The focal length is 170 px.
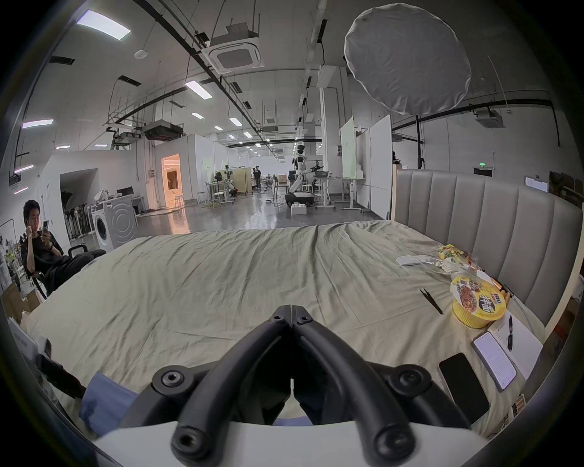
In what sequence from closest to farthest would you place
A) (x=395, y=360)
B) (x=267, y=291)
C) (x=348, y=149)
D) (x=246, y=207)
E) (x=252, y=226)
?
(x=395, y=360) < (x=267, y=291) < (x=252, y=226) < (x=348, y=149) < (x=246, y=207)

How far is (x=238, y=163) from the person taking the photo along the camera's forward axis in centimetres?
698.8

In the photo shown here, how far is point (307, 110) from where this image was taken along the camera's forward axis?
591.5 cm

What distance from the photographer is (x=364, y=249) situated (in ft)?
2.204

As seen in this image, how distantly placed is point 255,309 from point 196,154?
293.35 inches

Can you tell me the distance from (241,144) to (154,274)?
299.80 inches

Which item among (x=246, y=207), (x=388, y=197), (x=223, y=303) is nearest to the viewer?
(x=223, y=303)

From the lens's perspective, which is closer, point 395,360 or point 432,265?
point 395,360

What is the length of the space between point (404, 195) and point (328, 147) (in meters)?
5.218

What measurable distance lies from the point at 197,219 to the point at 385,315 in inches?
181.30

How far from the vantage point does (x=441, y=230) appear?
2.021 feet

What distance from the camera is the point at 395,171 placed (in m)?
0.954

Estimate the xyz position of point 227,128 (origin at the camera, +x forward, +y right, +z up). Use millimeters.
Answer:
(6576, -2963, 4805)

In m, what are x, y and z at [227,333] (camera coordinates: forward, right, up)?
(0.312, -0.137, -0.214)

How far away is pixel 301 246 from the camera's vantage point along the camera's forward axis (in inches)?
29.16

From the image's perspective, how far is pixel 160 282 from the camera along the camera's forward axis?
470 mm

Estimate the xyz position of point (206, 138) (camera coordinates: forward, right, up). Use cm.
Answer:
(635.2, -381.0, 424.2)

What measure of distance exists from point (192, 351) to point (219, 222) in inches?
140.19

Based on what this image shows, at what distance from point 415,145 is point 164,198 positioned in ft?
39.157

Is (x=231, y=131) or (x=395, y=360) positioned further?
(x=231, y=131)

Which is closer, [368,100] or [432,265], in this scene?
[432,265]

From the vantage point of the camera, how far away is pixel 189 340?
27.7cm

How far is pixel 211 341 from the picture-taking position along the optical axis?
287 millimetres
